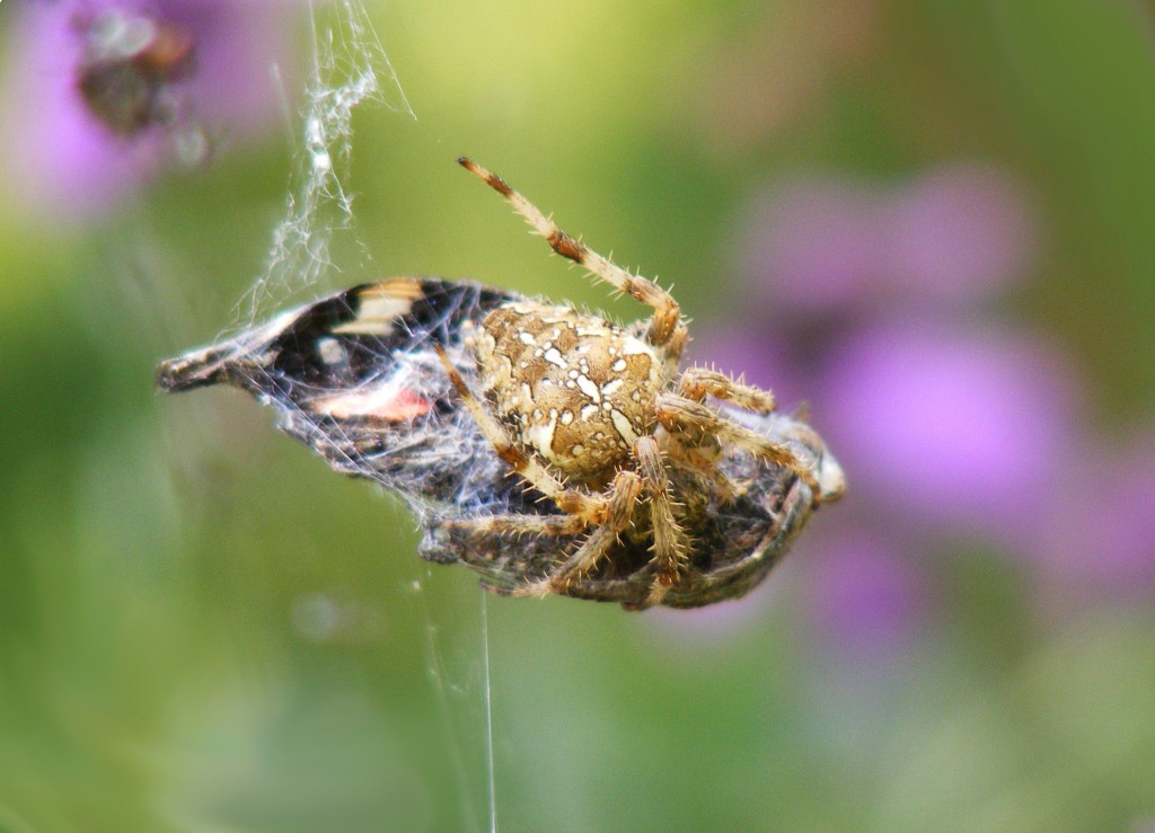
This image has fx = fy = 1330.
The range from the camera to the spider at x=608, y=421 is 2.4 in.
